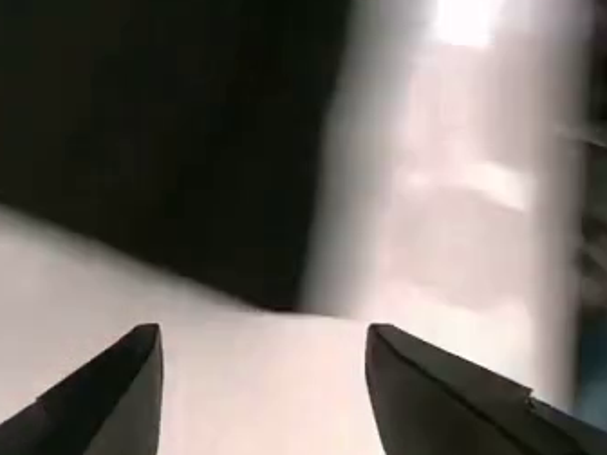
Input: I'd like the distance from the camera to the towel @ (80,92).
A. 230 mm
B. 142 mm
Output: B.
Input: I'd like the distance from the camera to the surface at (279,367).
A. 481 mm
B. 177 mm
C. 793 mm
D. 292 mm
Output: B.
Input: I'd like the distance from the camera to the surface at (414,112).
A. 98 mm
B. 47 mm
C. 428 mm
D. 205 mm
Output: D.
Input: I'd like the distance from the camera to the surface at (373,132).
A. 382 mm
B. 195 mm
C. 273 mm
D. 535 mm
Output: B.
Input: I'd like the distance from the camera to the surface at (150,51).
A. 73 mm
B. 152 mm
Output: B.
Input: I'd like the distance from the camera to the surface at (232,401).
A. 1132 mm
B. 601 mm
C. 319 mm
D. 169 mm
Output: D.
